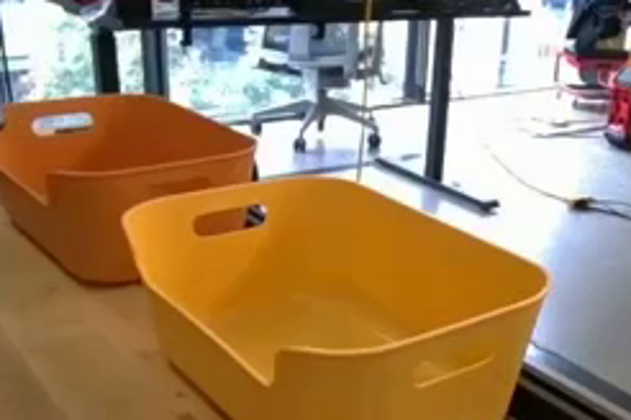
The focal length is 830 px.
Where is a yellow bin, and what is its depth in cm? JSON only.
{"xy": [344, 316], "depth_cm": 49.7}
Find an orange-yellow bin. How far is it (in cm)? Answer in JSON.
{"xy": [93, 152], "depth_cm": 67.6}
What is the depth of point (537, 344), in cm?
241.3
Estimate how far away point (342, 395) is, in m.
0.325
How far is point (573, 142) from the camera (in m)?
4.478
